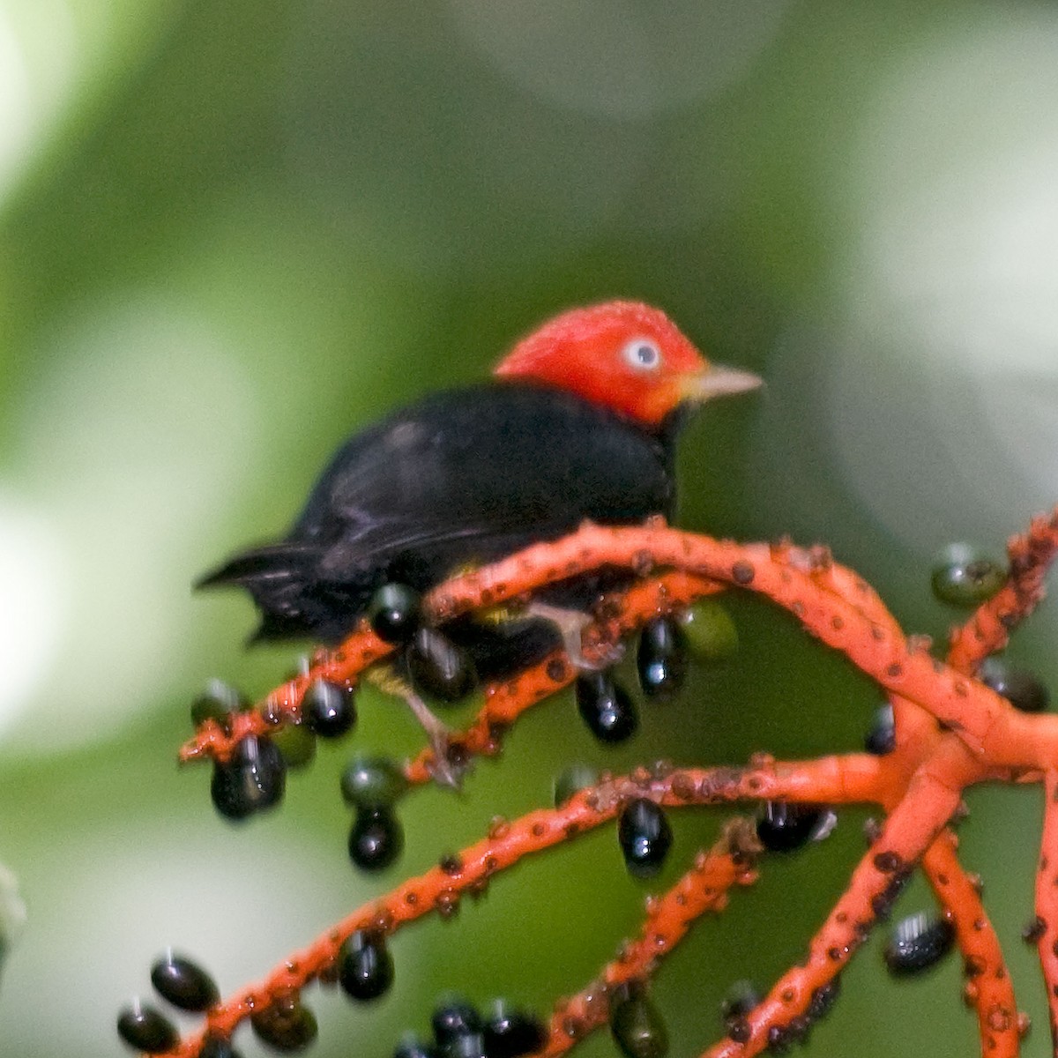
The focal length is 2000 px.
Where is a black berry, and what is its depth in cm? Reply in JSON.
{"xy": [249, 778], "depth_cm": 29.9}
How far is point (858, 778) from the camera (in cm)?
29.4
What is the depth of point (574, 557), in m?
0.288
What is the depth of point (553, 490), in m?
0.375
